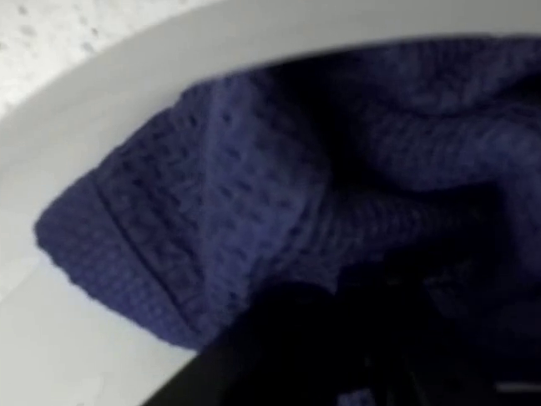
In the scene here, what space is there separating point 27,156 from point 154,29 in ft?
0.157

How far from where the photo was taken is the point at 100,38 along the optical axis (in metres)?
0.153

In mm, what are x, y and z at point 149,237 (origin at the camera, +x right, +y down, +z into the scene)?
(-27, 8, 141)

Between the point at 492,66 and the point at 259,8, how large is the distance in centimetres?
5.7

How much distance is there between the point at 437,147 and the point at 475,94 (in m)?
0.013

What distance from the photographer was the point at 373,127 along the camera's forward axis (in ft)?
0.407

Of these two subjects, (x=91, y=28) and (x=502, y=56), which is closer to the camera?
(x=502, y=56)

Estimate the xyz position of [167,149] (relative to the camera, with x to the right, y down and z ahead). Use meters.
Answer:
(-0.023, -0.012, 0.140)

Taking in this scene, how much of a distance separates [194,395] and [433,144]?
63 millimetres

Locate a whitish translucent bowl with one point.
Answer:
[331,12]

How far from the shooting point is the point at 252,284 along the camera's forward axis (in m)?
0.124

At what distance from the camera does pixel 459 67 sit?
11.5 centimetres

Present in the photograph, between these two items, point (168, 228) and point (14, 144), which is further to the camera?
point (14, 144)

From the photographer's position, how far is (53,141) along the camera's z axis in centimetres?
16.4

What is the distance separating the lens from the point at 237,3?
0.146 meters

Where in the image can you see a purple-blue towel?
(232, 183)

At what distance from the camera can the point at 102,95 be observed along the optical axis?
15.6 cm

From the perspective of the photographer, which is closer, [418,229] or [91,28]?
[418,229]

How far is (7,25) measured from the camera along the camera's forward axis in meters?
0.150
